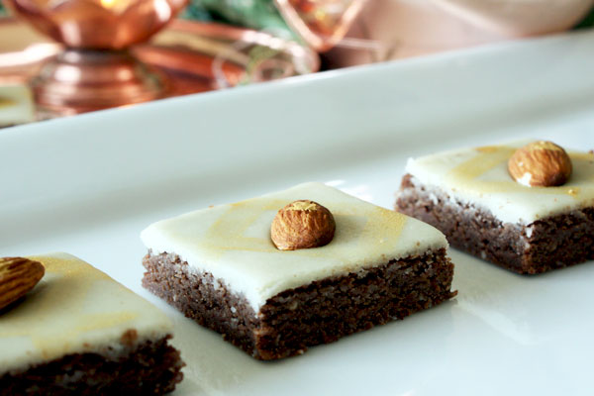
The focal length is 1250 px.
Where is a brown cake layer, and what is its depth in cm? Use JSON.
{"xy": [303, 303], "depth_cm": 22.1}
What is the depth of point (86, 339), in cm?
19.7
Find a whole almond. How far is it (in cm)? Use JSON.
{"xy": [541, 164], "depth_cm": 25.6}
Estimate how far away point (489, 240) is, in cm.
25.6
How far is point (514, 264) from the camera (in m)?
0.253
